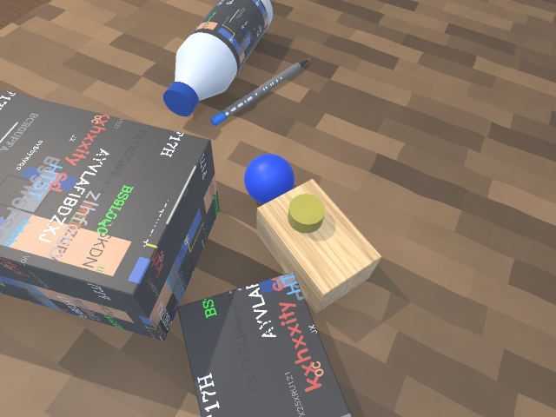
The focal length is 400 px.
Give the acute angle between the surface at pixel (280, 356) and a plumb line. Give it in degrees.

90

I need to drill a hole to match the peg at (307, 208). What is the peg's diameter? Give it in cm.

3

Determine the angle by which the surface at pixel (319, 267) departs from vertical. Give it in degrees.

90

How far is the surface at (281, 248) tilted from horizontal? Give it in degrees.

89

